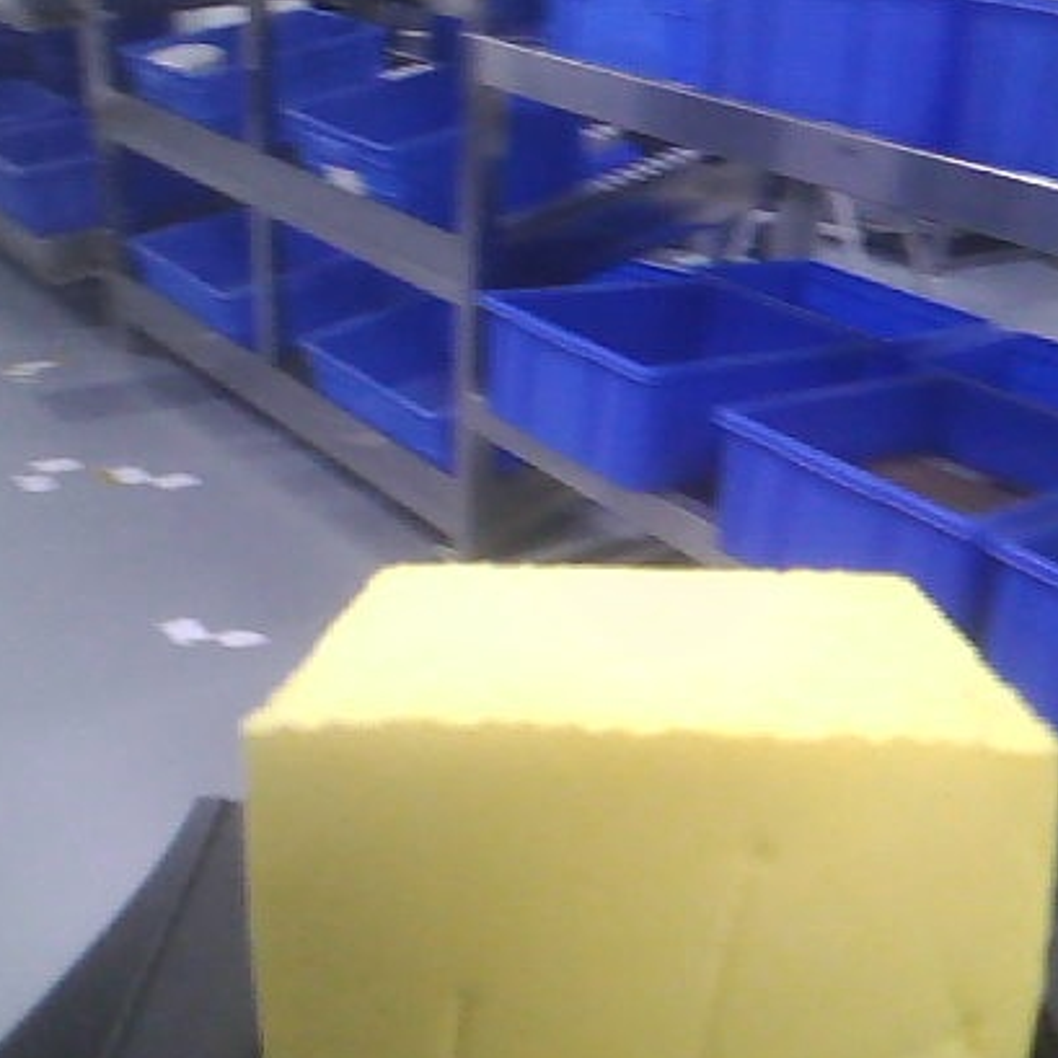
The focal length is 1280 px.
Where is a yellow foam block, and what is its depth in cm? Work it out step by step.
Pixel: (645, 914)
Endpoints: (249, 879), (1054, 879)
Size in the image = 1054 − 249 = 805 px
True size ≈ 5.3 cm
Depth = focal length × true size ÷ size in the image = 1280 × 5.3 ÷ 805 = 8.4 cm
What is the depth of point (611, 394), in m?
1.55
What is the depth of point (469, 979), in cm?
8.3
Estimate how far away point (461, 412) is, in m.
1.87
